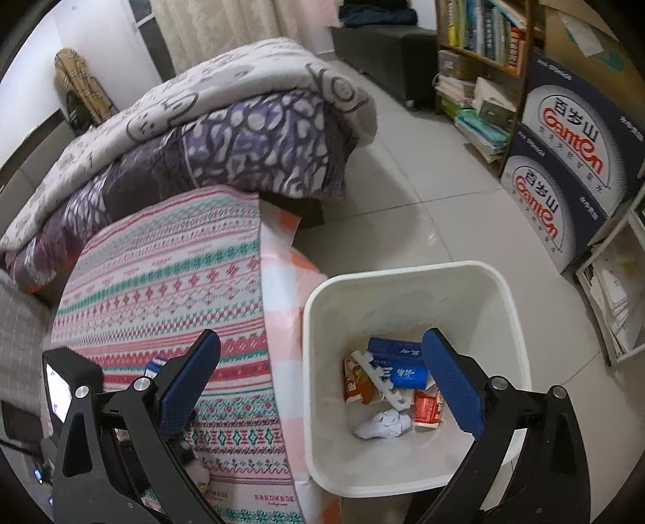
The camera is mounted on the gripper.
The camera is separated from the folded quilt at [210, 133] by 0.387 m.
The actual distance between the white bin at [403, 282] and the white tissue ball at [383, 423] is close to 0.265 m.
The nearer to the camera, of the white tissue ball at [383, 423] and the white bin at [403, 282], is the white bin.
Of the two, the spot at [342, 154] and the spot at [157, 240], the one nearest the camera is the spot at [157, 240].
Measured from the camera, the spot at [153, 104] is 0.398 m away.
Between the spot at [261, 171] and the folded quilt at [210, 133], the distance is 0.131 m.
